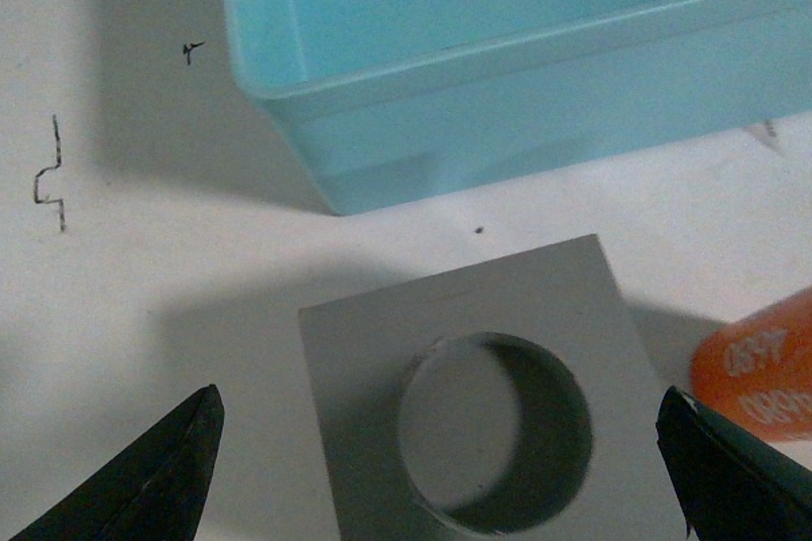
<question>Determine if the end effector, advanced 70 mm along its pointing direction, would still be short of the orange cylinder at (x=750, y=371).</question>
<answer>Nope.</answer>
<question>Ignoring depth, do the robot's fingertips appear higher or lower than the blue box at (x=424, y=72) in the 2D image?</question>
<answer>Lower.</answer>
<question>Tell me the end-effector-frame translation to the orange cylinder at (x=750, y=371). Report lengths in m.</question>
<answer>0.112 m to the right / 0.044 m down / 0.058 m forward.</answer>
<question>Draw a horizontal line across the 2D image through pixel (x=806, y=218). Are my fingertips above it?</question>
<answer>Nope.</answer>
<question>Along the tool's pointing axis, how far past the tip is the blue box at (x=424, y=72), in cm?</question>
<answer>Approximately 8.6 cm.</answer>
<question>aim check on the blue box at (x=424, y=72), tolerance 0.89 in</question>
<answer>Nope.</answer>
